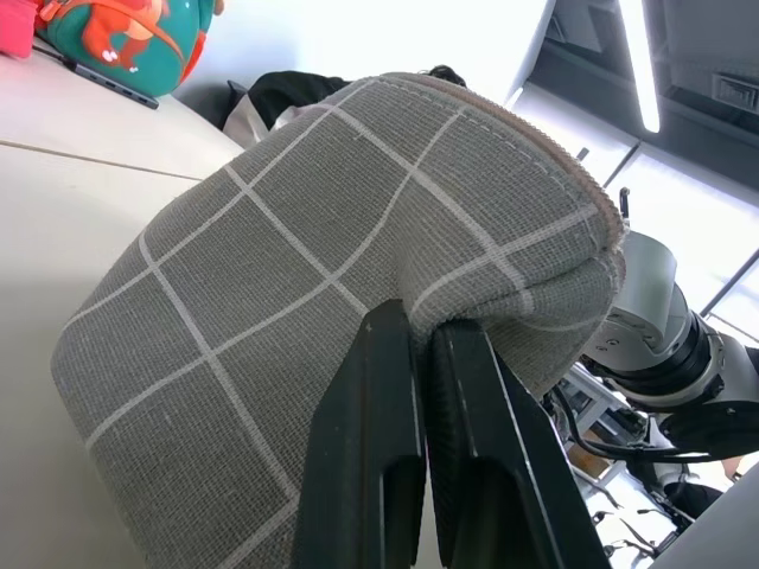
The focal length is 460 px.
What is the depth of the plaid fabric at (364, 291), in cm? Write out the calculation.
Physical size ~ 12.3 cm
Opposite edges: (101, 470), (566, 156)
Size in pixels = sqrt((566 - 101)**2 + (470 - 156)**2) = 561 px
Depth = focal length * physical size / size in pixels = 460 * 12.3 / 561 = 10.1 cm
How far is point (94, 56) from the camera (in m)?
0.557
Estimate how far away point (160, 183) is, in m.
0.370
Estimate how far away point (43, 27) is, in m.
0.531
